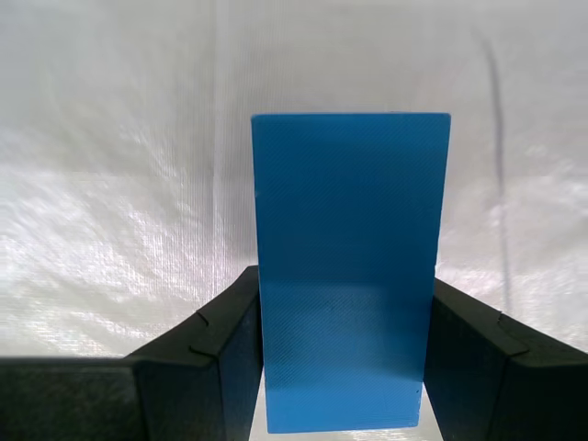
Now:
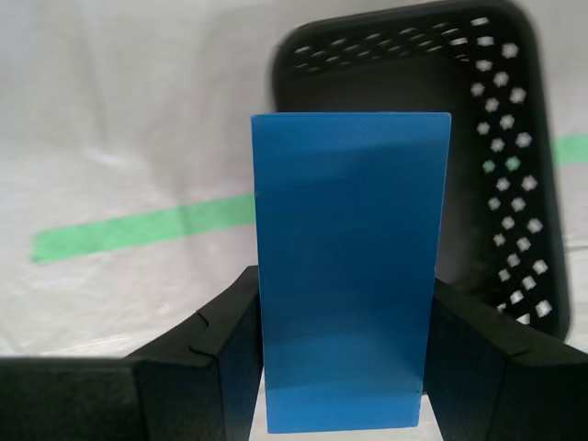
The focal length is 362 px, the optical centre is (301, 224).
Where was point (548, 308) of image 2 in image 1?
out of view
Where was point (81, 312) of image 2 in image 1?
out of view
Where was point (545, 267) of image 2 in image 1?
out of view
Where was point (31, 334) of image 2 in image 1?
out of view
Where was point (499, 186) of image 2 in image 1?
out of view
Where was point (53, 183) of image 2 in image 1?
out of view
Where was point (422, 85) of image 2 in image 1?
out of view
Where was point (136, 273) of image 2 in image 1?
out of view
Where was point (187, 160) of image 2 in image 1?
out of view
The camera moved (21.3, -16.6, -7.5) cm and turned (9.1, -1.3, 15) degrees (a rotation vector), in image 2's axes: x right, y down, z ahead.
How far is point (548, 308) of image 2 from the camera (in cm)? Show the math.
Match in image 1: out of view, so can't triangulate
Depth ≈ 19.9 cm
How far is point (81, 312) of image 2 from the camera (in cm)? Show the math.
Match in image 1: out of view, so can't triangulate
Depth ≈ 22.2 cm
